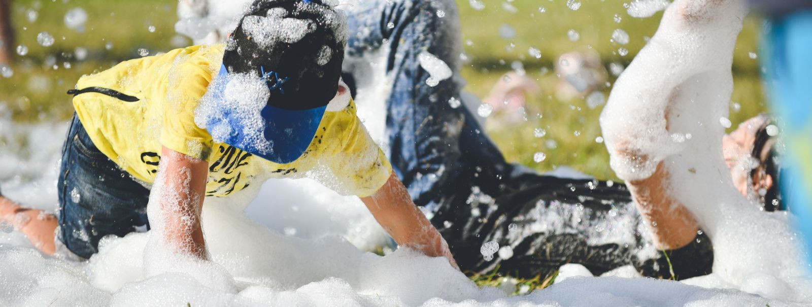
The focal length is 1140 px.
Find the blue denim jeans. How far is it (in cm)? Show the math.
Position in the image: (96, 197)
Edge pixels: (73, 117), (97, 250)
Apparent size = sqrt((97 - 73)^2 + (250 - 117)^2) = 135 px
Actual size ≈ 25.2 cm
Distance from the camera = focal length * actual size / apparent size = 1140 * 25.2 / 135 = 212.8 cm
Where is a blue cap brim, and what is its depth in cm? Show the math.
Position in the image: (280, 132)
Edge pixels: (223, 140), (317, 128)
Apparent size = sqrt((317 - 223)^2 + (140 - 128)^2) = 95 px
Actual size ≈ 14.4 cm
Distance from the camera = focal length * actual size / apparent size = 1140 * 14.4 / 95 = 172.8 cm
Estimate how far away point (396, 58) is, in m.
2.397
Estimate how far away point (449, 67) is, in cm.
240.3
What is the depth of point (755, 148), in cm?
234.7
